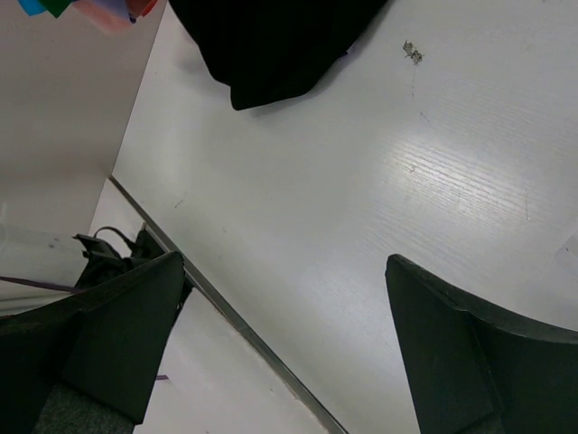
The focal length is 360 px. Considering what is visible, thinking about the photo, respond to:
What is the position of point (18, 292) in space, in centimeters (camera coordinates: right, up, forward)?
(-55.6, -15.6, 69.9)

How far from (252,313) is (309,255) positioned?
0.405 feet

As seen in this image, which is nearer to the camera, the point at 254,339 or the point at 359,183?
the point at 359,183

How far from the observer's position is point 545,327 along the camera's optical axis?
0.246 feet

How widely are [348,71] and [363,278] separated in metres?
0.239

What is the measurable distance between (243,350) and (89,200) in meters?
0.530

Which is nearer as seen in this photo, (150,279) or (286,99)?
(150,279)

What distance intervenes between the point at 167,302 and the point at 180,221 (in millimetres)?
492

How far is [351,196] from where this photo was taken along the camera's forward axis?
0.399 metres

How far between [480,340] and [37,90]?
30.11 inches

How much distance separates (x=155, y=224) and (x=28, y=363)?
0.616 meters

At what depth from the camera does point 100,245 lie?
0.519 metres

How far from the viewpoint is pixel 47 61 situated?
598 millimetres

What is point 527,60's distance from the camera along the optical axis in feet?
0.993

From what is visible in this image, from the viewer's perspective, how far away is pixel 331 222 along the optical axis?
0.412 metres

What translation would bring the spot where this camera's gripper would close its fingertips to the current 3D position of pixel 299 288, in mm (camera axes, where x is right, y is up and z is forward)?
(9, -72, 284)

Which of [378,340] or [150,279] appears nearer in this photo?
[150,279]

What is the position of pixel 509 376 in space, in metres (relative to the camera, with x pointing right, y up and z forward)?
(0.038, -0.029, 0.062)

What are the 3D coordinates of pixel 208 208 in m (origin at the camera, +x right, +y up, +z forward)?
(-0.139, 0.009, 0.555)

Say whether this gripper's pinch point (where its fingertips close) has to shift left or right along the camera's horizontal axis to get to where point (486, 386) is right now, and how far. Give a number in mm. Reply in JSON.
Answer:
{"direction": "right", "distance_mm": 44}

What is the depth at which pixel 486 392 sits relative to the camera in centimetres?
7.0

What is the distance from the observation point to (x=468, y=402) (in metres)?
0.078

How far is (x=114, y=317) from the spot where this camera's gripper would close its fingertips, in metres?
0.070

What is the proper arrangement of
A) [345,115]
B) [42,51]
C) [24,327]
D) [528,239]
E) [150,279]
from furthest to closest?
[42,51], [345,115], [528,239], [150,279], [24,327]

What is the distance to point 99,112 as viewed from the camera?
696mm

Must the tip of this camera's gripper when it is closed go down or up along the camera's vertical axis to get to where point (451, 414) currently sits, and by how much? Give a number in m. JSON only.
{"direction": "down", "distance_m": 0.030}

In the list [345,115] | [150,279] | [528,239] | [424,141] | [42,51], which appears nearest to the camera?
[150,279]
